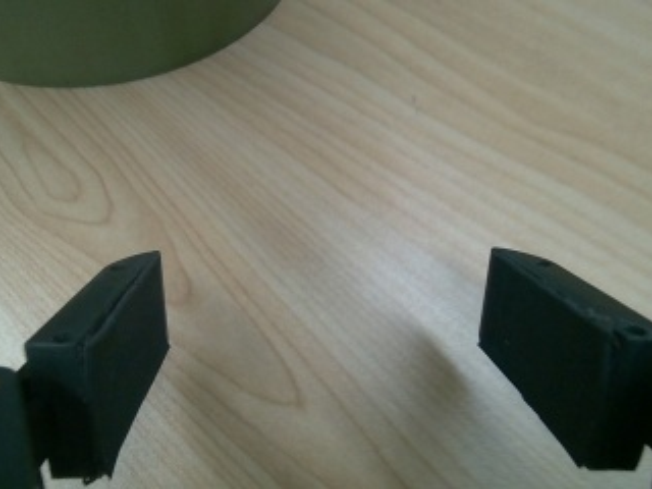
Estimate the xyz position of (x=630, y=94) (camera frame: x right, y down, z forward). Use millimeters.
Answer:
(108, -53, 167)

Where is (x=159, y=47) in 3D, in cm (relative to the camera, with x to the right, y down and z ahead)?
(-5.6, -6.7, 14.5)

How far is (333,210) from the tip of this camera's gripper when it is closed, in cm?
2.7

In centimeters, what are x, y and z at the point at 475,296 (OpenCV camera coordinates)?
(4.0, 1.4, 12.5)

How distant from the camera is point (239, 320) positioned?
115 mm

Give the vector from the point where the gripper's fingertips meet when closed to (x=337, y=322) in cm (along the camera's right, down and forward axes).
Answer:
(0.4, 1.4, 0.5)

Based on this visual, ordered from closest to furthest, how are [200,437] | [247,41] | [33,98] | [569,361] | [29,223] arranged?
1. [569,361]
2. [200,437]
3. [29,223]
4. [33,98]
5. [247,41]

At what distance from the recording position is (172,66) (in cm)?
15.5

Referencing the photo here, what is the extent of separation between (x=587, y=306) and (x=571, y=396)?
15mm

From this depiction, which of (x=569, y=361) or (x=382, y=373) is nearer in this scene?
(x=569, y=361)

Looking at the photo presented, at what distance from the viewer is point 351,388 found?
109mm

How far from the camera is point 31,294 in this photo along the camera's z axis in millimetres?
114

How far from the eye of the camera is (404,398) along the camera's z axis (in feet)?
0.356

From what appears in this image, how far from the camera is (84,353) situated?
0.190ft

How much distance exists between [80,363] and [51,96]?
12.9 cm

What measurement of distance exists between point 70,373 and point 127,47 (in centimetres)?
12.0

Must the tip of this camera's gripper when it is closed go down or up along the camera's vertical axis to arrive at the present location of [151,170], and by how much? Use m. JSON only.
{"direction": "up", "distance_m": 0.030}

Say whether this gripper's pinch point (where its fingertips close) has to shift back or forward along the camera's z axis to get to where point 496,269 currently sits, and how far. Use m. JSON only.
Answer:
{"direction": "back", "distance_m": 0.021}

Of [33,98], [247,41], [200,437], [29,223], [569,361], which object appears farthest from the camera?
[247,41]

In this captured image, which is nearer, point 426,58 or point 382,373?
point 382,373

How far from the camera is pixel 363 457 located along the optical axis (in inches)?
4.00

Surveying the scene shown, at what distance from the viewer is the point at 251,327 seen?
115mm

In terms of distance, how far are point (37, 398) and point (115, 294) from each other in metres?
0.019

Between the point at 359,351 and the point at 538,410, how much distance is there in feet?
0.141

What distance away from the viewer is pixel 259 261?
0.407 ft

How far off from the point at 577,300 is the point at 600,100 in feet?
0.399

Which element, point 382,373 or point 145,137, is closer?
point 382,373
